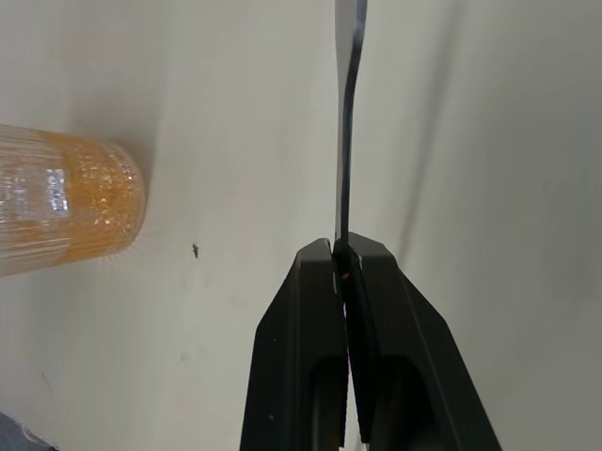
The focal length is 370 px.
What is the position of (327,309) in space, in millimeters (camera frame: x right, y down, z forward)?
(5, 16, 66)

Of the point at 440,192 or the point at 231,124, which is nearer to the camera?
the point at 440,192

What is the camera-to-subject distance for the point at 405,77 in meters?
0.153

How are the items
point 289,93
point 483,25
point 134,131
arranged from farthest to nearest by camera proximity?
point 134,131, point 289,93, point 483,25

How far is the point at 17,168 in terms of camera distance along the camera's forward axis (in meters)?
0.146

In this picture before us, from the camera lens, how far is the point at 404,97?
154 mm

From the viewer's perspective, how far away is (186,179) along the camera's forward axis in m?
0.194

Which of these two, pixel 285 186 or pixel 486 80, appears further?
pixel 285 186

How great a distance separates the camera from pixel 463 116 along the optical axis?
14.7 centimetres

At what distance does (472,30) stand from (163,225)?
0.172 metres

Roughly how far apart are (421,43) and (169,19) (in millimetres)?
128

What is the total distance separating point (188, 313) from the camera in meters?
0.198

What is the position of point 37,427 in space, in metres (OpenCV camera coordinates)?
(-0.174, 0.137, 0.243)

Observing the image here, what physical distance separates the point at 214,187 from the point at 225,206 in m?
0.011

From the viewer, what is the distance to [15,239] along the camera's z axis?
0.470 feet

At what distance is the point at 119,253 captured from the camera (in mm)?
212

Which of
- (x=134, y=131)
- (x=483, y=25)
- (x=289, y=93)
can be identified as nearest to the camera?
(x=483, y=25)

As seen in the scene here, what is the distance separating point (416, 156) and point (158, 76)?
0.459 ft

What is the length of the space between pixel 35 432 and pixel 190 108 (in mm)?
239

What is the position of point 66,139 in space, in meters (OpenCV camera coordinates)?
(-0.112, -0.040, 0.177)

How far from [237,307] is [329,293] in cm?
12.8

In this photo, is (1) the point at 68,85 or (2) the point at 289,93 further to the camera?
(1) the point at 68,85

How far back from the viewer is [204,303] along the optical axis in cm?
19.5
